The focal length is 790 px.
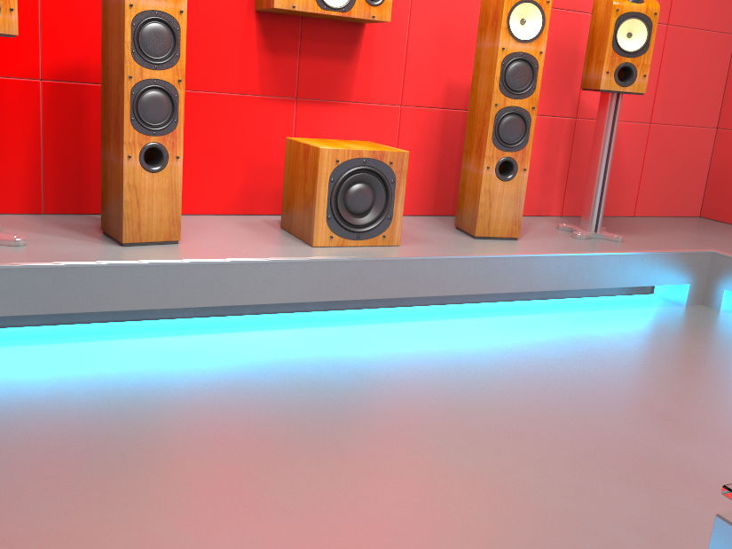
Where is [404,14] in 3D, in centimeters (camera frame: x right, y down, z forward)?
(17, -113, 343)

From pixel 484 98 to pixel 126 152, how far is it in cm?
146

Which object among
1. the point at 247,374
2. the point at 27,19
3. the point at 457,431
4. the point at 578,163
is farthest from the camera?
the point at 578,163

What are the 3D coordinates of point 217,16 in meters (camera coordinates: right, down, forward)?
(-0.58, -1.01, 3.09)

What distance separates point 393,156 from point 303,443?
4.40 ft

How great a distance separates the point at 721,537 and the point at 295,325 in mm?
2430

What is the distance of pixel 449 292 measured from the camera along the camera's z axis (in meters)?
2.94

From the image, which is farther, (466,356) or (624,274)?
(624,274)

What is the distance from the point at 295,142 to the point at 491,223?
0.89 metres

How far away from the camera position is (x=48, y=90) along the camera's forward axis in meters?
2.90

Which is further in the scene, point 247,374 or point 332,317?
point 332,317

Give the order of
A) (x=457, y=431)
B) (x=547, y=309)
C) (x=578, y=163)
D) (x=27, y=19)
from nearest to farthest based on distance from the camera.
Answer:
(x=457, y=431) → (x=27, y=19) → (x=547, y=309) → (x=578, y=163)

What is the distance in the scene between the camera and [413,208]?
3.70 m

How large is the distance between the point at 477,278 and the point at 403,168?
1.64ft

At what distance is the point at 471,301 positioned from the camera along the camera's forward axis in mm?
3246

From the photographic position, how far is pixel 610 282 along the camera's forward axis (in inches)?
129

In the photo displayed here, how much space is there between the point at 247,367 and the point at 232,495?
0.73 metres

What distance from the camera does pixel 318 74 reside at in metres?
3.33

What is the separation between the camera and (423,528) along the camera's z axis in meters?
1.57

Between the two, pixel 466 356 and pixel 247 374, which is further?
pixel 466 356

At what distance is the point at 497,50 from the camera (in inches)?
122

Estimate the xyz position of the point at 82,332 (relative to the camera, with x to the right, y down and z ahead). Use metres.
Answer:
(-0.90, 0.18, 2.50)

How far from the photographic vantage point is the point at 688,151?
4.36 m
